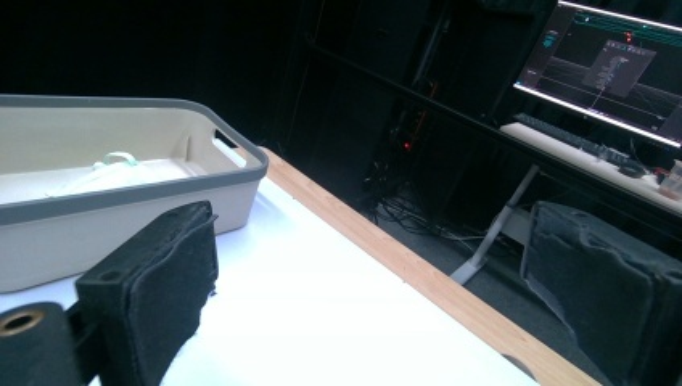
The tub at (160, 188) is how far from the lit monitor at (620, 68) in metres?
approximately 1.55 m

Which would the camera see as farther away: the spot at (507, 222) or the tub at (160, 188)?
the spot at (507, 222)

is the spot at (367, 150) nearer to camera compared to the lit monitor at (620, 68)
Answer yes or no.
no

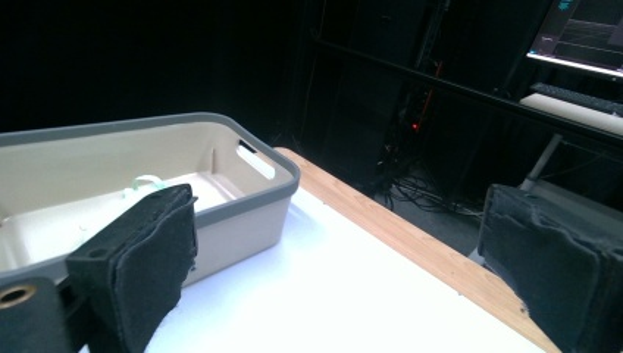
The bin at (243, 199) is how far from the spot at (603, 62) in metres?
approximately 1.48 m

Which would the camera see as farther away: the spot at (231, 302) or the green bag at (141, 180)?
the green bag at (141, 180)

is the bin at (243, 199) nearer to camera compared to the monitor at (581, 36)
Answer yes or no.
yes

